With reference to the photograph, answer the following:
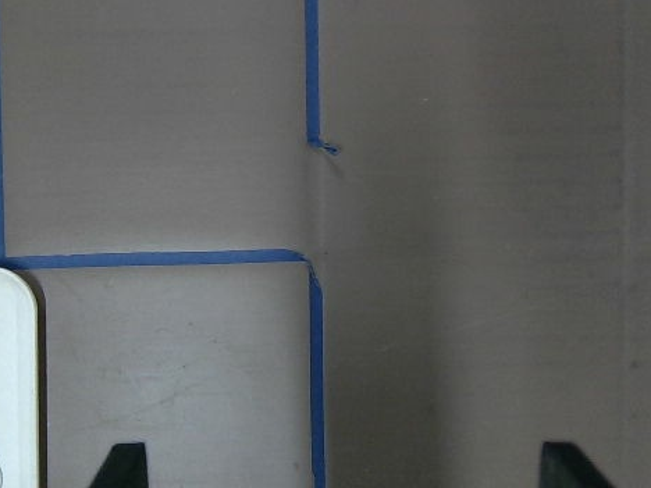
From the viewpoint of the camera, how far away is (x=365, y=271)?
1.634ft

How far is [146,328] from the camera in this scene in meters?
0.492

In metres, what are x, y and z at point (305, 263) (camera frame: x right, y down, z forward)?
(-0.016, 0.015, 0.495)

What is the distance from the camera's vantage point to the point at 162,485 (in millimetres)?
500

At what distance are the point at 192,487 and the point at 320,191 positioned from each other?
249 millimetres

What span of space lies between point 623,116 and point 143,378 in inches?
16.54

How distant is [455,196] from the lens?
0.498 meters

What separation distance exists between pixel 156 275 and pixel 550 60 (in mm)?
343

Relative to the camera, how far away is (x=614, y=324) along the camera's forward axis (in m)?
0.511

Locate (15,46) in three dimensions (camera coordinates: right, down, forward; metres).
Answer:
(-0.233, -0.149, 0.473)

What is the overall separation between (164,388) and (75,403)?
6.9 centimetres

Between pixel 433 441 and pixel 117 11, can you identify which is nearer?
pixel 117 11

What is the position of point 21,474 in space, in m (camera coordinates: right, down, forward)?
(-0.234, 0.178, 0.493)

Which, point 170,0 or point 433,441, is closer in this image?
point 170,0

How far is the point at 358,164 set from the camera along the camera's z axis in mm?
492

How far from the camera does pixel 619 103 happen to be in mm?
501

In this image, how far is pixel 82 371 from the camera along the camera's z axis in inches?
19.33

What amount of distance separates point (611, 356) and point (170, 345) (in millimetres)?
341

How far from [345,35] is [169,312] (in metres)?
0.250

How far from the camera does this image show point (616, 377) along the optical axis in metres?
0.514
